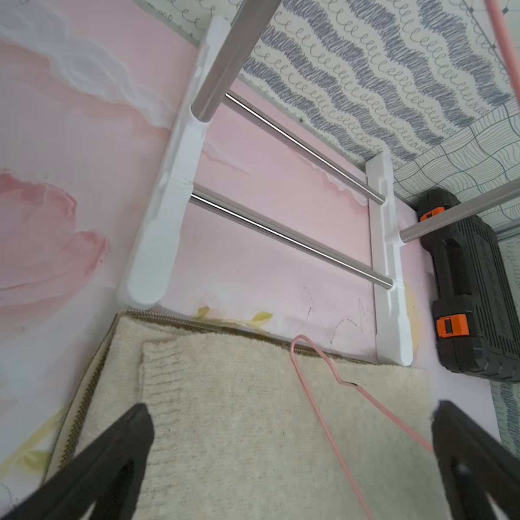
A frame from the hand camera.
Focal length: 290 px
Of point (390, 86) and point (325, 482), point (390, 86) is higher.
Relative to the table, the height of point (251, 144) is 0.00 m.
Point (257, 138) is 0.00 m above the table.
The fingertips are 0.22 m off the table.
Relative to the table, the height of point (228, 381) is 0.03 m.
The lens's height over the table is 0.30 m.
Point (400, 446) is 0.03 m above the table.
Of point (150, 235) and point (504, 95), point (504, 95) is higher.
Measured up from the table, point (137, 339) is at 0.03 m.
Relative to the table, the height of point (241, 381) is 0.03 m.
